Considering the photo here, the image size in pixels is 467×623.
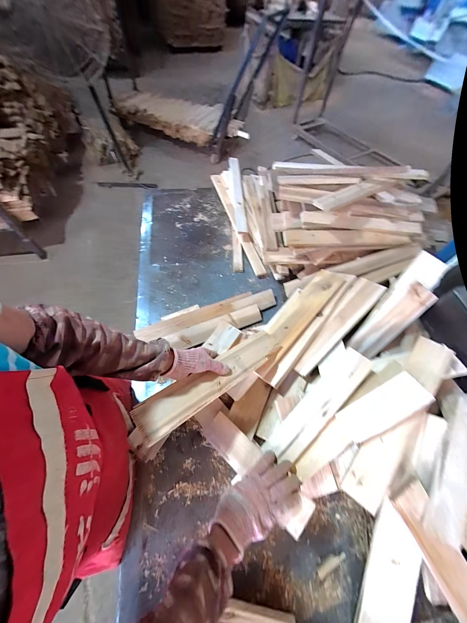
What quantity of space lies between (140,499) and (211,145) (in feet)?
8.36

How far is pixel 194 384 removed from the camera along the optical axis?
49.3cm

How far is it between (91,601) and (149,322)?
3.430 ft

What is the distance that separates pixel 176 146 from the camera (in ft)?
7.76

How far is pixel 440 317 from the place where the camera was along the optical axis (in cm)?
59.1

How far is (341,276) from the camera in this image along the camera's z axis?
2.300 ft

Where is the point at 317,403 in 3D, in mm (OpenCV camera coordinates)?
(199, 217, 534)

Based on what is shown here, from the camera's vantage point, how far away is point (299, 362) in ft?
2.04

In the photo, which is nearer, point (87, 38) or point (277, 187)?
point (277, 187)

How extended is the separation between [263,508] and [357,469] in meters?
0.21

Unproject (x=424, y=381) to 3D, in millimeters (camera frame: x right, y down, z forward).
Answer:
(426, 157, 504)

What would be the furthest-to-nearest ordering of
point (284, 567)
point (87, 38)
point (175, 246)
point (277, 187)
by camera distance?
point (87, 38)
point (175, 246)
point (277, 187)
point (284, 567)

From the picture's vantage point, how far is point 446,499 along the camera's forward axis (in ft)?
1.40

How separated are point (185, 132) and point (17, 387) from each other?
103.32 inches

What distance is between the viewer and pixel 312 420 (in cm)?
52.2

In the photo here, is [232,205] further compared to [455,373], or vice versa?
[232,205]

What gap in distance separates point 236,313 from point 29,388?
57.7 cm

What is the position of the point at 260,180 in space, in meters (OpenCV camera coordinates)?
(0.124, -0.590, 1.020)

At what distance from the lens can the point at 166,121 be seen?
2.18 meters

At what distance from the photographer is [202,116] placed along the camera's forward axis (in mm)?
1994

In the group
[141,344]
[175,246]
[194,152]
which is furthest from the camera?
[194,152]

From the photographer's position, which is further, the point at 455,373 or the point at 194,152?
the point at 194,152

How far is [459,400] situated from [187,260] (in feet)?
2.83
